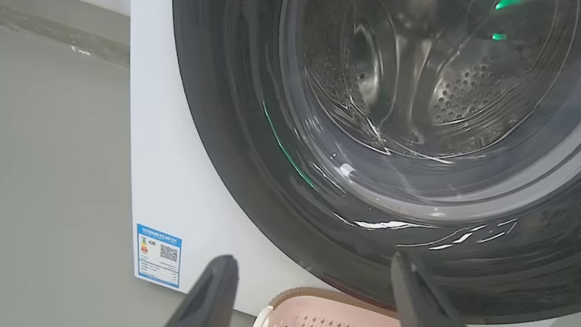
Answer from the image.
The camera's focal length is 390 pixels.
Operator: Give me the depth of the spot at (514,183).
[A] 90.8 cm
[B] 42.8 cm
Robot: [B] 42.8 cm
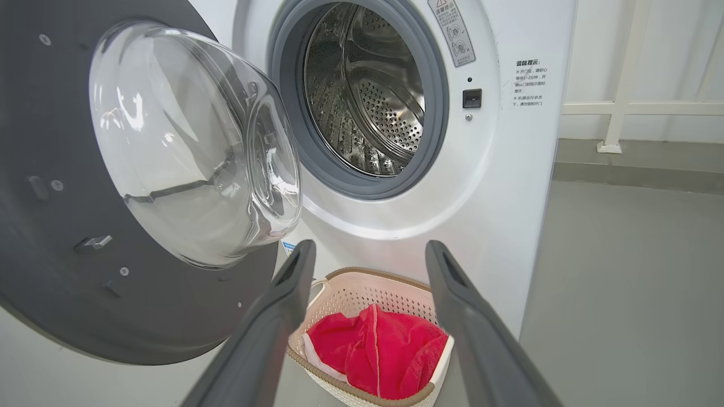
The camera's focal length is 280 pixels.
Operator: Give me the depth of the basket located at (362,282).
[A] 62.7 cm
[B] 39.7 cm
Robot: [A] 62.7 cm
